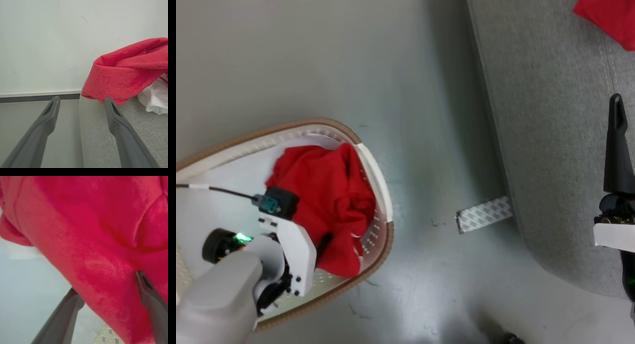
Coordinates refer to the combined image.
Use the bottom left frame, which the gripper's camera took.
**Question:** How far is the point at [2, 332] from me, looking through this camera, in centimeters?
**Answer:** 17.2 centimeters

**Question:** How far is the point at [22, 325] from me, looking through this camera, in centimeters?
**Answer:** 17.9 centimeters

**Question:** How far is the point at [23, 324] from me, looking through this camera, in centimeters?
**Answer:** 17.9 centimeters

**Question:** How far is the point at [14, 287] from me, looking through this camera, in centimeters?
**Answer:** 16.5 centimeters

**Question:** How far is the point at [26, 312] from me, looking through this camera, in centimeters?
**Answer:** 17.6 centimeters

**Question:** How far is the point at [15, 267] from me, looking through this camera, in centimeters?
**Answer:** 16.0 centimeters

